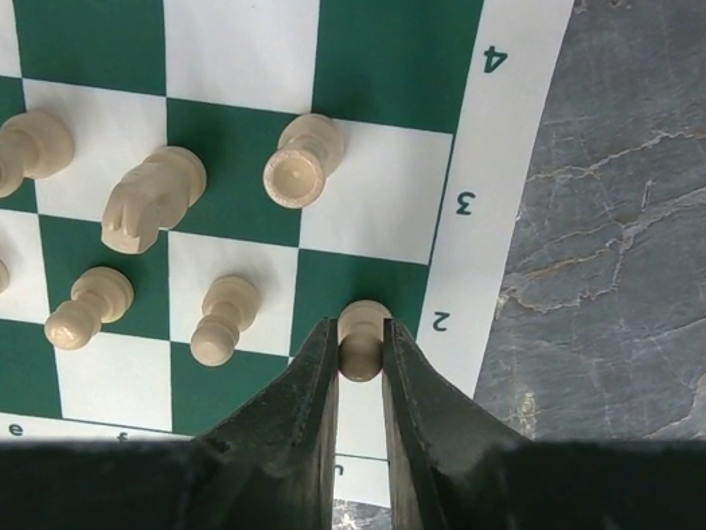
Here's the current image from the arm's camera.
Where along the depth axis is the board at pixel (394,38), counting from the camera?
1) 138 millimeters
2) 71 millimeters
1)
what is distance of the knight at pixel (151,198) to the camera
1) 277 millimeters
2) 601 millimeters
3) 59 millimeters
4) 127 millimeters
4)
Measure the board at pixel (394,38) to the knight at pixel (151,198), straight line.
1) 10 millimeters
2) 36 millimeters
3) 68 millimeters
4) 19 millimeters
3)
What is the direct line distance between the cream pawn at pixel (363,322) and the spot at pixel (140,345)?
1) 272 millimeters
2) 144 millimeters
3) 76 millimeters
3)
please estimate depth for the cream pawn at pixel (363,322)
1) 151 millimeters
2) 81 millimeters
1)
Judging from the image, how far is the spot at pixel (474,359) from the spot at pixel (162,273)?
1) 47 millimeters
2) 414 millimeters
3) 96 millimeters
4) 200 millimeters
3)
